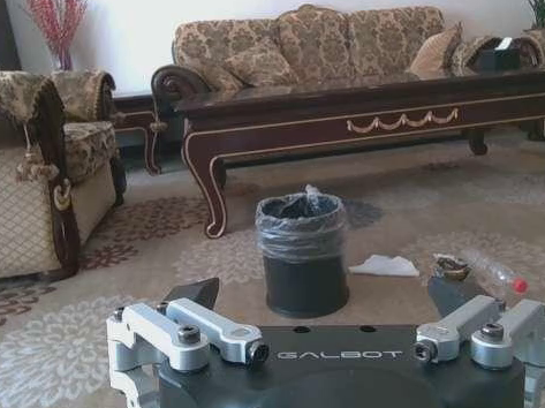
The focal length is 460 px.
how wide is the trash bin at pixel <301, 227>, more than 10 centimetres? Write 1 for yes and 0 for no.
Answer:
1
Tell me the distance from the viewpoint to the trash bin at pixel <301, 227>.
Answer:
107.4 centimetres
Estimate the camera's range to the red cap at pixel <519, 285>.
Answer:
112.2 centimetres
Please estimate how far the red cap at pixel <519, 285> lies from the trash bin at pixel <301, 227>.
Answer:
56.2 centimetres
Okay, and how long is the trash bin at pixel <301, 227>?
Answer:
33.6 centimetres
